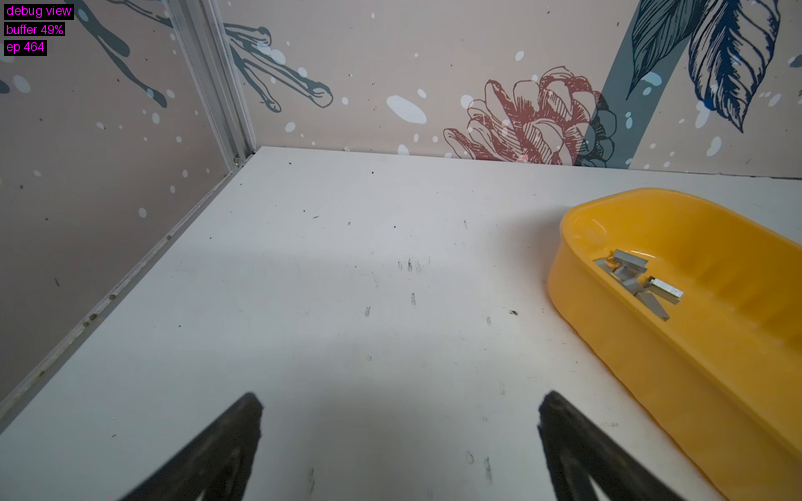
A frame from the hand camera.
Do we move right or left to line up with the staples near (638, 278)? right
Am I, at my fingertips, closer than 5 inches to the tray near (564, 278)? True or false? False.
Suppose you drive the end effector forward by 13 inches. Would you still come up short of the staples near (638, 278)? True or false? False.
